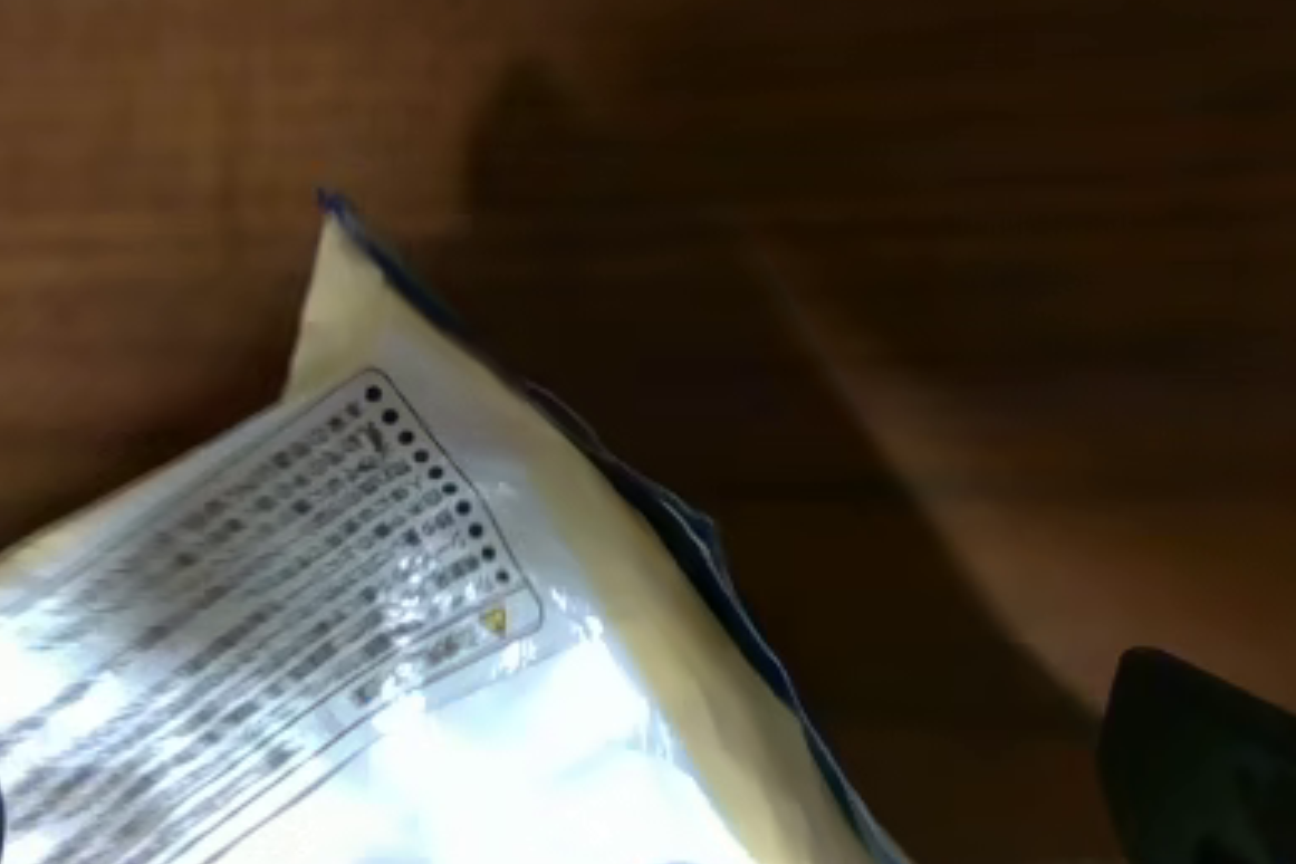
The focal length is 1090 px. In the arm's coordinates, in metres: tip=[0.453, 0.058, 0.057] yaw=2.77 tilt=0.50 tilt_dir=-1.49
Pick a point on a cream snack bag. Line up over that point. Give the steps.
Cream snack bag: at (373, 691)
Going straight down, the gripper lands at: (590, 672)
Gap right in the image ~ -0.028 m
Gap up in the image ~ -0.005 m
Image right, in the arm's axes = (cos(yaw), sin(yaw)) = (cos(2.77), sin(2.77)) = (-0.932, 0.363)
Image up, in the arm's axes = (-sin(yaw), cos(yaw)) = (-0.363, -0.932)
Move = gap right * image right + gap up * image up = -0.028 * (-0.932, 0.363) + (-0.005) * (-0.363, -0.932) = (0.028, -0.006) m
Goal = tip + move = (0.453, 0.058) + (0.028, -0.006) = (0.481, 0.052) m
Length of the move = sqrt(0.028**2 + (-0.006)**2) = 0.029 m
Already lined up (within 0.02 m)? 0.029 >= 0.02, so no
